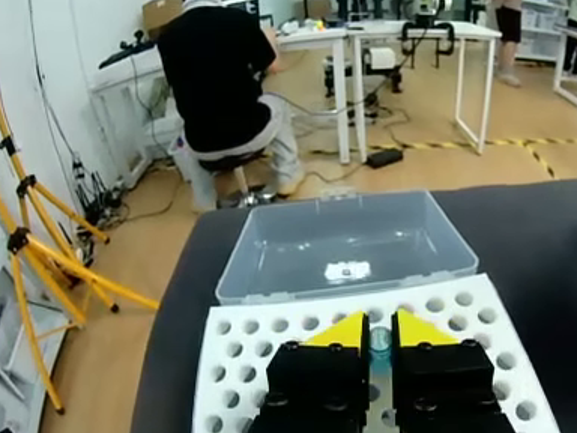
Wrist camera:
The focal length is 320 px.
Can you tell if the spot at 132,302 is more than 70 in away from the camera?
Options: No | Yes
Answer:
No
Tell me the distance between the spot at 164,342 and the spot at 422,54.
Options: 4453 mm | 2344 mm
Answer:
4453 mm
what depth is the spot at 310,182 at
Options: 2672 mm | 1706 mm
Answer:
1706 mm
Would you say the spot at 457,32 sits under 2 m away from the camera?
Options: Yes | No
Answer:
Yes
